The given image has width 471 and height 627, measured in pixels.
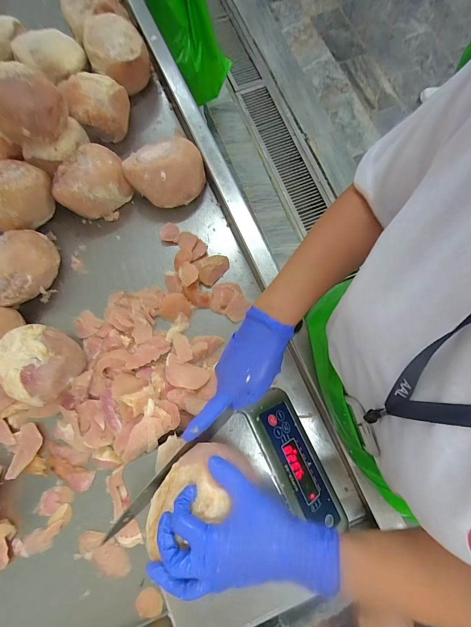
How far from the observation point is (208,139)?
589 mm

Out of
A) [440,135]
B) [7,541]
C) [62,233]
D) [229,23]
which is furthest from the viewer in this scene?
[229,23]

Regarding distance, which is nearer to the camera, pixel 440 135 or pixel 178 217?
pixel 440 135

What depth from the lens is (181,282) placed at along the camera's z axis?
549 mm

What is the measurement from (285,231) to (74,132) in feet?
3.530

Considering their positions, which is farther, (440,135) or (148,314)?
(148,314)

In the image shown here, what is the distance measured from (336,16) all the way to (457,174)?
2306mm

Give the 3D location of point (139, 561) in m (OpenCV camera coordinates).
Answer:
(-0.154, 0.395, 0.458)

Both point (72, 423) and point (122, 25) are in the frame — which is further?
point (122, 25)

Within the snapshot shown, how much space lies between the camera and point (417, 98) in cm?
169.5

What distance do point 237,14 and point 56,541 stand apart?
9.612ft

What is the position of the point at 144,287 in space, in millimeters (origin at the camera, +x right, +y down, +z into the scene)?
(-177, -50, 571)

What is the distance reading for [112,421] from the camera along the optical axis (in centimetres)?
48.0

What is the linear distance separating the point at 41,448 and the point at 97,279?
0.320 metres

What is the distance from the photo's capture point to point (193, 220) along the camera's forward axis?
1.958 ft

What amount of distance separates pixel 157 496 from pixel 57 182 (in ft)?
1.844

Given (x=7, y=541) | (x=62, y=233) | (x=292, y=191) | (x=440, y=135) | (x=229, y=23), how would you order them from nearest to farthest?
1. (x=440, y=135)
2. (x=7, y=541)
3. (x=62, y=233)
4. (x=292, y=191)
5. (x=229, y=23)

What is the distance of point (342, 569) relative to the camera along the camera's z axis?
9.72 inches

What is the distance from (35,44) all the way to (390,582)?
1.015 metres

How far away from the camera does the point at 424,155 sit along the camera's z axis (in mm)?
239

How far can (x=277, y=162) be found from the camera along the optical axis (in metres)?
1.653

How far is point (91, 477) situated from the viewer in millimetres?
489

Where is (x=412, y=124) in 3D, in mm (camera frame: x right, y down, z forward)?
(161, -173, 275)
